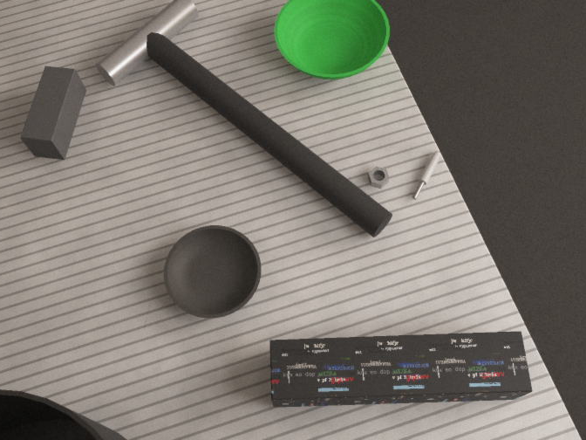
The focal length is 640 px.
> Depth estimate for the nut @ x=380, y=172, please.
A. 56 cm
B. 100 cm
A
> Estimate, in the real 3D scene, the distance from the hammer @ x=238, y=111 to the point at x=41, y=137.
A. 17 cm
B. 36 cm
C. 8 cm
D. 76 cm
A
> what is distance of the bowl @ x=212, y=271 to the camera
A. 195 cm
B. 53 cm
C. 27 cm
D. 102 cm
B
> camera to the block @ x=54, y=113 distance pls
A. 56 cm
B. 32 cm
A
> What is the distance between the camera and the point at x=334, y=414?
A. 75 cm
B. 116 cm
C. 49 cm
C
> Which is the more distant of the point at x=548, y=354 and the point at x=41, y=137?
A. the point at x=41, y=137
B. the point at x=548, y=354
B
> What's farther from the viewpoint: the point at x=170, y=345 or the point at x=305, y=61?
A. the point at x=305, y=61
B. the point at x=170, y=345
A
